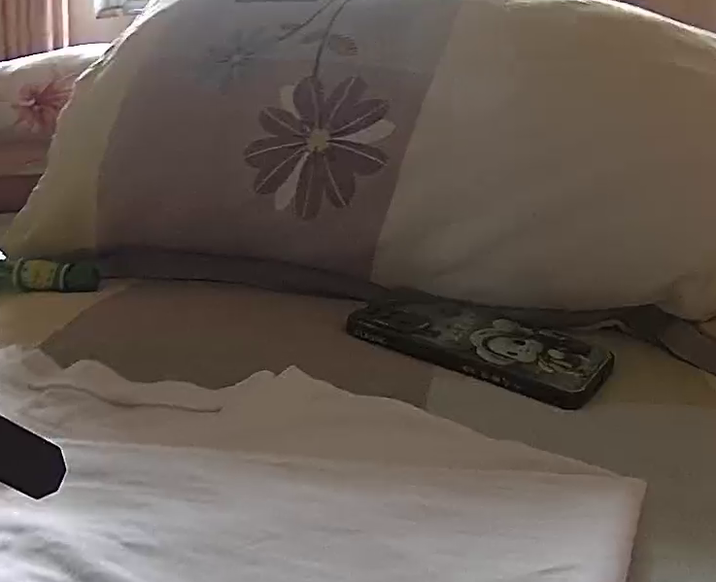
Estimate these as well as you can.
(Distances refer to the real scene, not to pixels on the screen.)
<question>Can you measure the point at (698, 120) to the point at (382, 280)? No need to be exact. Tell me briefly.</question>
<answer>25 centimetres or so.</answer>
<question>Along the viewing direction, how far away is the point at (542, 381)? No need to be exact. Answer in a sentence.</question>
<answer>Its depth is about 39 centimetres.</answer>
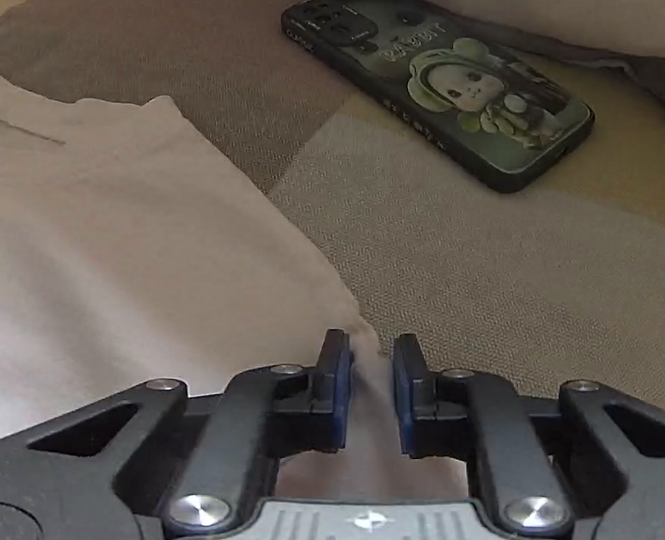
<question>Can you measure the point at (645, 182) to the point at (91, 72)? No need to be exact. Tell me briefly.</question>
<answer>27 centimetres or so.</answer>
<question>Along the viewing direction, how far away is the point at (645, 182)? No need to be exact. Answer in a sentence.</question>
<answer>Its depth is about 22 centimetres.</answer>
